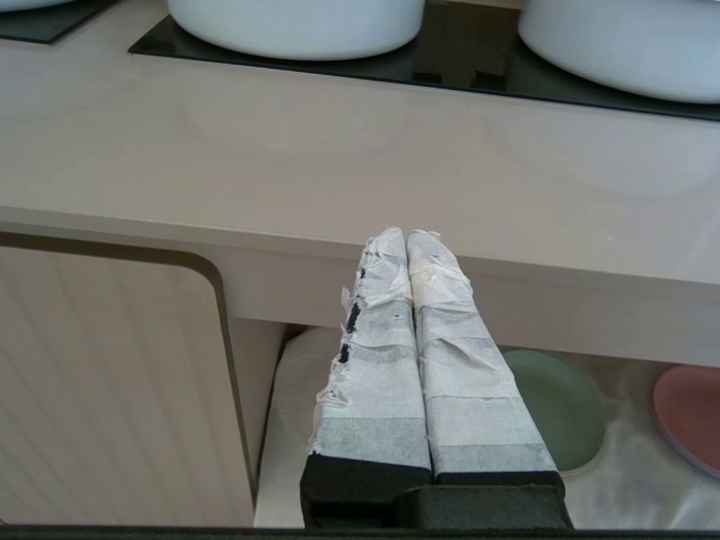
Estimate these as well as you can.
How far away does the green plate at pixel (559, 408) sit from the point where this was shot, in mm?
741 mm
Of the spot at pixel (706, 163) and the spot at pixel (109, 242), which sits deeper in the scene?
The spot at pixel (706, 163)
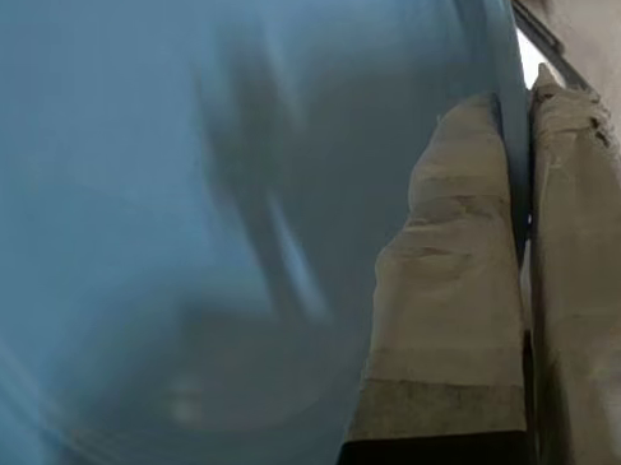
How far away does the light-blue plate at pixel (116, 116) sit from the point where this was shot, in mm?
188 mm
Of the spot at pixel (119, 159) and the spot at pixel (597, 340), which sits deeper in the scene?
The spot at pixel (119, 159)
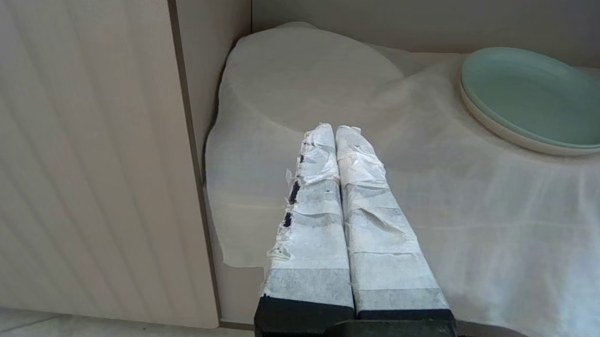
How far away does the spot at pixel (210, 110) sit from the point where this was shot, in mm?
411 mm
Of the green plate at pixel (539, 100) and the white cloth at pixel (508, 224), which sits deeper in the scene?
The green plate
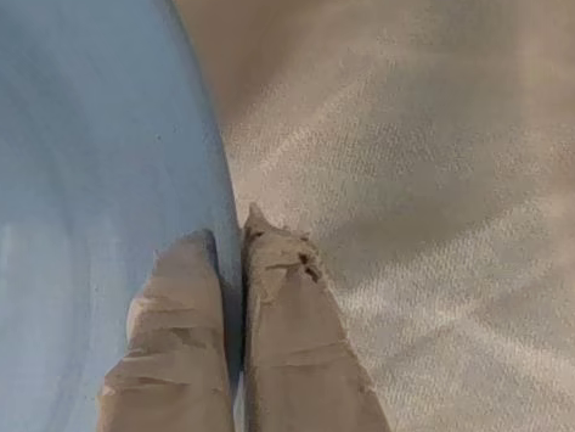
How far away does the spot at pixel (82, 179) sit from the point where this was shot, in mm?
153 mm
